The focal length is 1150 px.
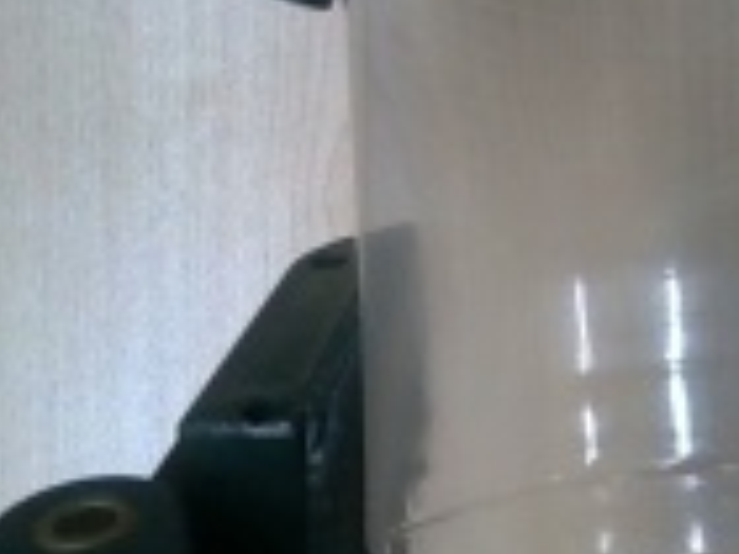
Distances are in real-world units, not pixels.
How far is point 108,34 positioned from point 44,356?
0.059 meters

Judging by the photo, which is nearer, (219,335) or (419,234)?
(419,234)

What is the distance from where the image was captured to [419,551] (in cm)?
7.6

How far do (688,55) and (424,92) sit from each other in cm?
1.9

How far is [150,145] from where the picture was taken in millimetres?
218

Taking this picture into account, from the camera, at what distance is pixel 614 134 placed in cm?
7.3

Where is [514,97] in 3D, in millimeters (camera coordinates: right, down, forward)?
(10, -12, 77)

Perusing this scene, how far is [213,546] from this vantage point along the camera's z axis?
0.252 ft

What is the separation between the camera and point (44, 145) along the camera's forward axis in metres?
0.221

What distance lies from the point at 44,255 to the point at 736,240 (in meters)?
0.171

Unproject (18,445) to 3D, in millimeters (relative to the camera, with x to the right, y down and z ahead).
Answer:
(-62, 30, 222)

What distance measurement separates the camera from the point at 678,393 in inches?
2.66

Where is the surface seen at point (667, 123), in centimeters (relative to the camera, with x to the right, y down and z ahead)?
(1.9, -1.0, 7.2)

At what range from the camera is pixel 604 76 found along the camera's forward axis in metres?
0.074

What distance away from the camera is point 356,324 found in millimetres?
89

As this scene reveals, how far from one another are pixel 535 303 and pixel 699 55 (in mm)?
20

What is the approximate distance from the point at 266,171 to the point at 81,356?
0.047 m

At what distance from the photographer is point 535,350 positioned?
0.073 metres

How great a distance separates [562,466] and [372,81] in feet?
0.115
